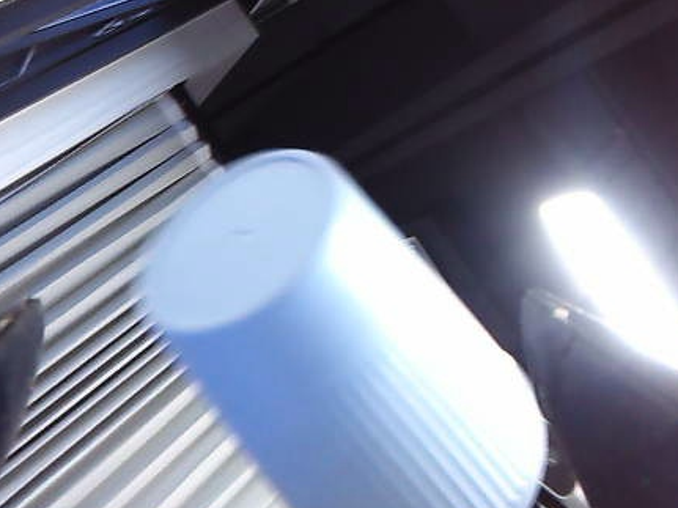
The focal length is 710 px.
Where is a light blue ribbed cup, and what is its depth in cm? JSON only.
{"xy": [372, 397], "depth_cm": 13.5}
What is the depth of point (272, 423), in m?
0.14
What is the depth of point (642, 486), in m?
0.10
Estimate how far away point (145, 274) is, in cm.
15.7
